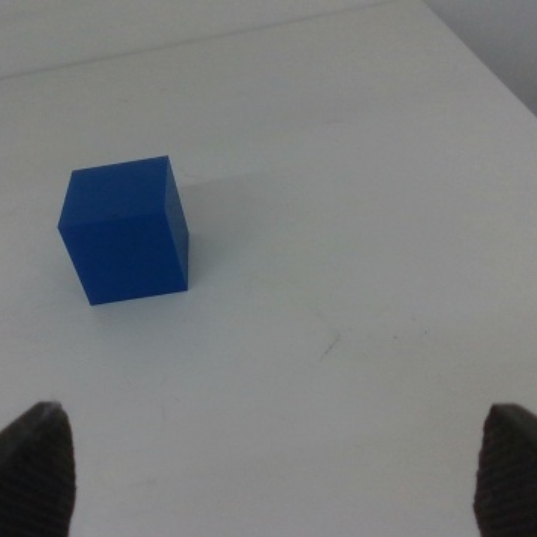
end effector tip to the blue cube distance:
21.2 centimeters.
